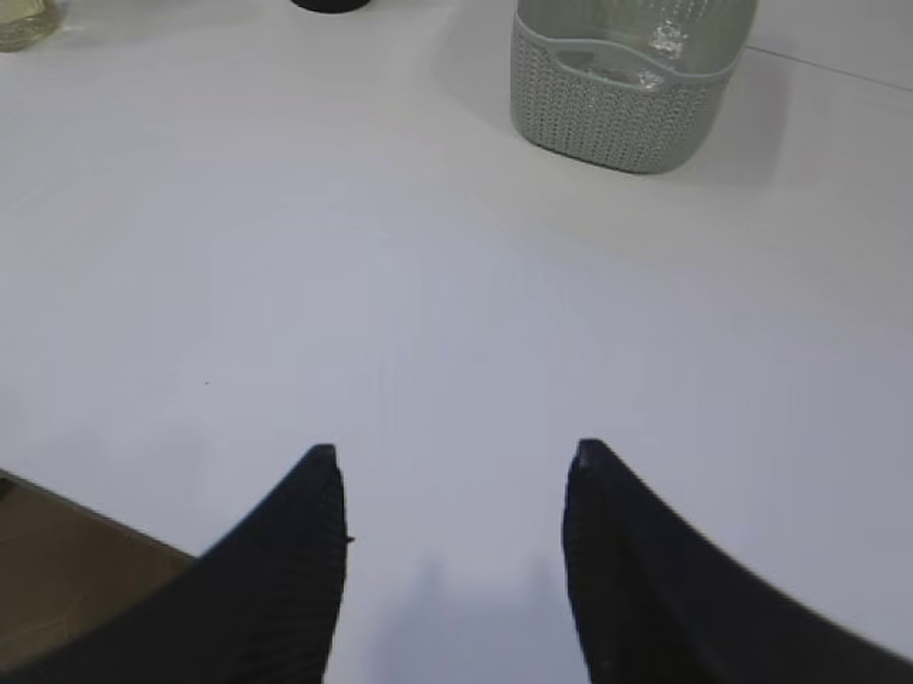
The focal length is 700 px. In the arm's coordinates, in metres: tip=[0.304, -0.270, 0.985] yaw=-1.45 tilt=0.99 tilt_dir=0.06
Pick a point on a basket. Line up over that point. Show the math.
Basket: pixel (628, 89)
Going straight down, the gripper lands at: (398, 644)
Gap right in the image ~ 0.136 m
Gap up in the image ~ 0.314 m
Image right, in the arm's axes = (cos(yaw), sin(yaw)) = (cos(-1.45), sin(-1.45)) = (0.121, -0.993)
Image up, in the arm's axes = (-sin(yaw), cos(yaw)) = (0.993, 0.121)
Move = gap right * image right + gap up * image up = 0.136 * (0.121, -0.993) + 0.314 * (0.993, 0.121) = (0.328, -0.097) m
New position = tip + move = (0.304, -0.270) + (0.328, -0.097) = (0.632, -0.367) m
Distance to move = sqrt(0.328**2 + (-0.097)**2) = 0.342 m
Lined up already (within 0.02 m)? 0.342 >= 0.02, so no
